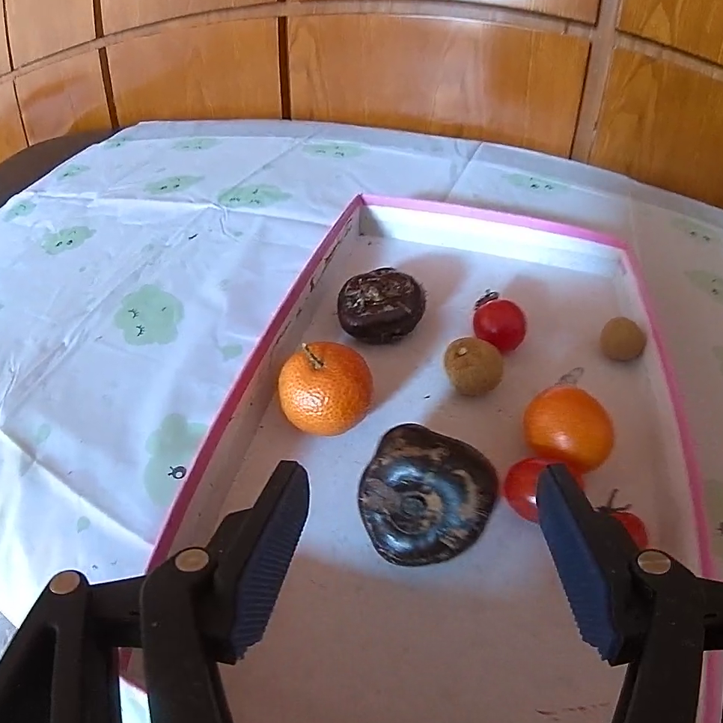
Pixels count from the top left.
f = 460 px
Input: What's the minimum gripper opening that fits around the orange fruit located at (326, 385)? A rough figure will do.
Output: About 0.04 metres.
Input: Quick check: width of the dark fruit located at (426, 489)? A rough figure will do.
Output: About 0.05 metres.
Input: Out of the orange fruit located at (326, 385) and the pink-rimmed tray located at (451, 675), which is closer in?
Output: The pink-rimmed tray.
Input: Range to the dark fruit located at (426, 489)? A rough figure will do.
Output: About 0.15 metres.
